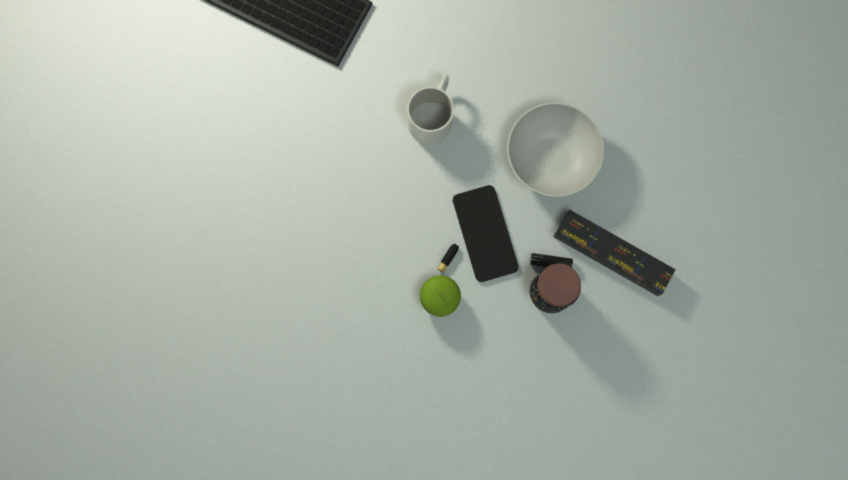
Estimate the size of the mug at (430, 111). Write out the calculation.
Physical size ~ 9.7 cm
Edge pixels: (428, 87), (433, 144)
Apparent size = sqrt((433 - 428)**2 + (144 - 87)**2) = 57 px
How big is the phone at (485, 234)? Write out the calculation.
Physical size ~ 15.5 cm
Edge pixels: (472, 190), (498, 277)
Apparent size = sqrt((498 - 472)**2 + (277 - 190)**2) = 91 px
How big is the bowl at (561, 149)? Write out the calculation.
Physical size ~ 16.0 cm
Edge pixels: (507, 149), (603, 149)
Apparent size = 603 - 507 = 96 px
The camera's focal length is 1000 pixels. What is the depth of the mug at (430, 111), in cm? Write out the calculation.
Depth = focal length * physical size / apparent size = 1000 * 9.7 / 57 = 170.2 cm
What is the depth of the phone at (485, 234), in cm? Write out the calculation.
Depth = focal length * physical size / apparent size = 1000 * 15.5 / 91 = 170.3 cm
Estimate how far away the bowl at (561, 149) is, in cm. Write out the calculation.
Depth = focal length * physical size / apparent size = 1000 * 16.0 / 96 = 166.7 cm
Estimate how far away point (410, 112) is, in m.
1.70
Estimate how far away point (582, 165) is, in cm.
169.9
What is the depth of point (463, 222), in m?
1.69
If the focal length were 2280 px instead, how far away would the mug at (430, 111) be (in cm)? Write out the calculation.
Depth = focal length * physical size / apparent size = 2280 * 9.7 / 57 = 388.0 cm
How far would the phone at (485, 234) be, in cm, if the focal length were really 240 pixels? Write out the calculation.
Depth = focal length * physical size / apparent size = 240 * 15.5 / 91 = 40.9 cm
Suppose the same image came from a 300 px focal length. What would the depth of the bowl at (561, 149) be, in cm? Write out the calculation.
Depth = focal length * physical size / apparent size = 300 * 16.0 / 96 = 50.0 cm
